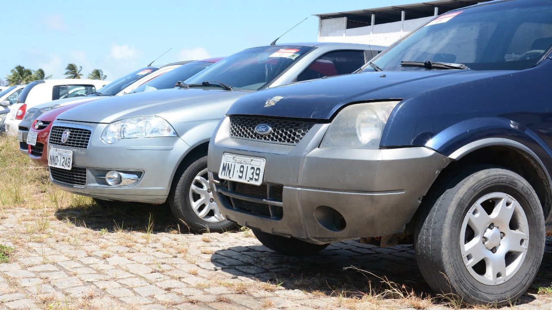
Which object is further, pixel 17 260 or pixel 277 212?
pixel 17 260

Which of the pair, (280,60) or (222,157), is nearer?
(222,157)

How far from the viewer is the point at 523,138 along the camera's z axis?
3480 millimetres

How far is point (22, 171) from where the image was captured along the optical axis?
8.84 meters

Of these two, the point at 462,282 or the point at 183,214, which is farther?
the point at 183,214

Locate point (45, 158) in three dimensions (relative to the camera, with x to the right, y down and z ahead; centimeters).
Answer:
(-268, 4, 712)

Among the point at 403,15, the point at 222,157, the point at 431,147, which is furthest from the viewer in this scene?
the point at 403,15

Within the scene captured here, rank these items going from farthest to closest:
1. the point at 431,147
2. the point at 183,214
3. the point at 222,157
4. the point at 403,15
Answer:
the point at 403,15 > the point at 183,214 > the point at 222,157 > the point at 431,147

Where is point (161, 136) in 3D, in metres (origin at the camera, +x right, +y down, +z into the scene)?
(-0.99, -0.16, 5.30)

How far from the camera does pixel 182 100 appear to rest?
18.3 ft

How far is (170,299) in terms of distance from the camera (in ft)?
11.8

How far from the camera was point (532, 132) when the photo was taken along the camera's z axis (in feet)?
11.6

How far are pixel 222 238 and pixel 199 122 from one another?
1.05 m

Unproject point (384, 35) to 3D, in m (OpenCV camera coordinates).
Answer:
(6.86, -7.60, 38.78)

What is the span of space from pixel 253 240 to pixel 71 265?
5.21 ft

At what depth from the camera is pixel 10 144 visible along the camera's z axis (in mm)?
11477

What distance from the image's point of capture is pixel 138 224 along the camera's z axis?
5.96 m

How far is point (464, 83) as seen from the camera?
3451mm

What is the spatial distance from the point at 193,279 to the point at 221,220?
153 cm

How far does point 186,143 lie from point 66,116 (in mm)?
1311

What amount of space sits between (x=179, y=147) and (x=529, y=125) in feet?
9.57

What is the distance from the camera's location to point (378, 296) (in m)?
3.65

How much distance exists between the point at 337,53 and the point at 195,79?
1.54m
